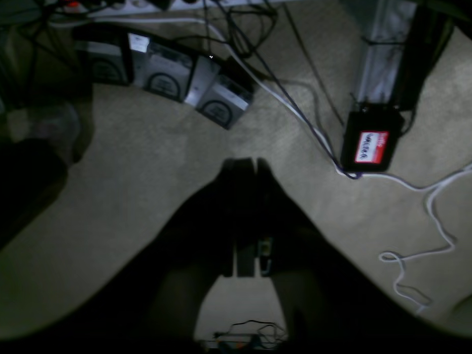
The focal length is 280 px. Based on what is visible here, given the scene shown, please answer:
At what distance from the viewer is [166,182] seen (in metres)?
0.799

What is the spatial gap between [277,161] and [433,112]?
354mm

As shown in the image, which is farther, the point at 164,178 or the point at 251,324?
the point at 251,324

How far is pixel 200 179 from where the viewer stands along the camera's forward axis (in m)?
0.774

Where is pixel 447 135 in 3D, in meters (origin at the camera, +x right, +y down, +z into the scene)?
(0.472, -0.092, 0.601)

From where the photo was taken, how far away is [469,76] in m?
0.520

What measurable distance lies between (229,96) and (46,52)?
39.8cm

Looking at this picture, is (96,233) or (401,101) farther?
(96,233)

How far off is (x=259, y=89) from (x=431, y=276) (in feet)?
2.845

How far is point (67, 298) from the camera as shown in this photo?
1332mm

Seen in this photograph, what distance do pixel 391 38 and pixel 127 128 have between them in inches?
23.38

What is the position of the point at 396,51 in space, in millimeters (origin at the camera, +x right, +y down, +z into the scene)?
(264, -207, 448)

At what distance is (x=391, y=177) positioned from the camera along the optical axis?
694 mm

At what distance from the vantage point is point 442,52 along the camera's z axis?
502mm

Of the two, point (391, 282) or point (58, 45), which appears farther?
point (391, 282)

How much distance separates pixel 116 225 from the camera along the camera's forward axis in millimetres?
950

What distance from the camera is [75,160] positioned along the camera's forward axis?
30.96 inches
